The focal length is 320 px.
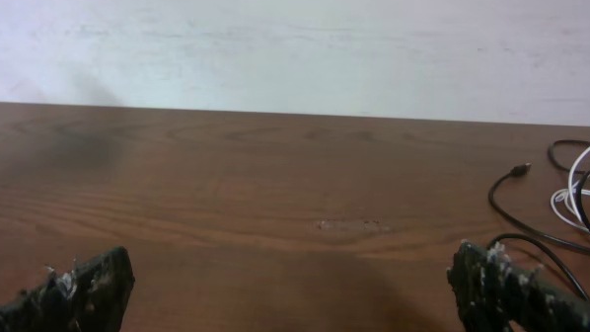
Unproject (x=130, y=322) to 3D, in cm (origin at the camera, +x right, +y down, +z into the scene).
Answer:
(-13.3, 12.7, 25.6)

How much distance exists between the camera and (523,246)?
13.37 inches

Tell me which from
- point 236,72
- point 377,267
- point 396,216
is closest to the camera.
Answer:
point 377,267

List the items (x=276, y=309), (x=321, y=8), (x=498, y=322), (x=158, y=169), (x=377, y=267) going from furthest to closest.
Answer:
(x=321, y=8), (x=158, y=169), (x=377, y=267), (x=276, y=309), (x=498, y=322)

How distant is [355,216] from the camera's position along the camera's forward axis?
371 mm

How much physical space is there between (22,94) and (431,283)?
799 millimetres

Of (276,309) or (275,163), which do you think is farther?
(275,163)

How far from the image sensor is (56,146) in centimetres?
49.2

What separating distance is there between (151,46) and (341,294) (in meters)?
0.526

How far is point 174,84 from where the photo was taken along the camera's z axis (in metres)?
0.600

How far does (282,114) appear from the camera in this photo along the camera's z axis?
61.6 centimetres

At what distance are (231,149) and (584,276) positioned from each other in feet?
1.429

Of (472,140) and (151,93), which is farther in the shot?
(151,93)

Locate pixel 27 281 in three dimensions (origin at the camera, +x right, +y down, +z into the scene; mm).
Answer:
(-245, 105, 284)

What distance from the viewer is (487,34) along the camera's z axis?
53.0 centimetres

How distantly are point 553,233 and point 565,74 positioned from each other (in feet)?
1.159

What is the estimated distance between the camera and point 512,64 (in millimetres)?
552

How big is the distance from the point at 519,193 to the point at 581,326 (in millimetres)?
435

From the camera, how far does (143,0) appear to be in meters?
0.526

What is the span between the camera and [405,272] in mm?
307

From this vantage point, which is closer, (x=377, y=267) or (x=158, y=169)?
(x=377, y=267)

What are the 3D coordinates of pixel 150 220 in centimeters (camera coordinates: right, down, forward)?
(-16.3, 6.2, 35.7)

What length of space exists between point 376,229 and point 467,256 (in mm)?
272
